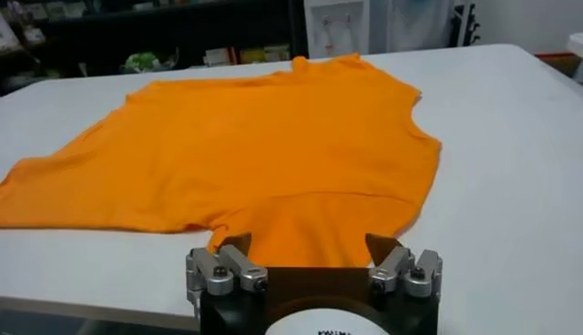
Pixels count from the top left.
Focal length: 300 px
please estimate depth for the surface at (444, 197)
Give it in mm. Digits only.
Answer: 282
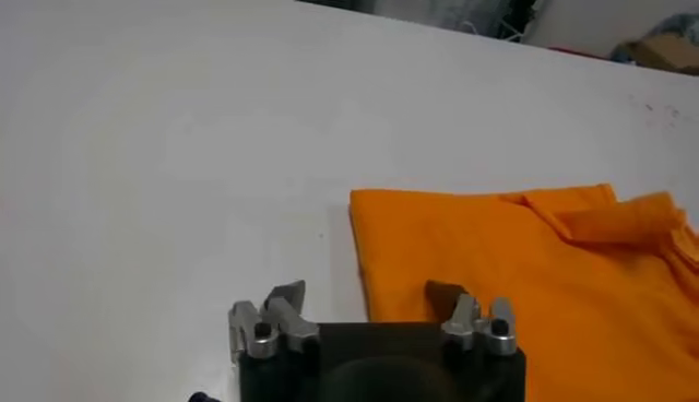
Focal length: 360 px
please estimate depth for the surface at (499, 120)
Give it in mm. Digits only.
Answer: 420
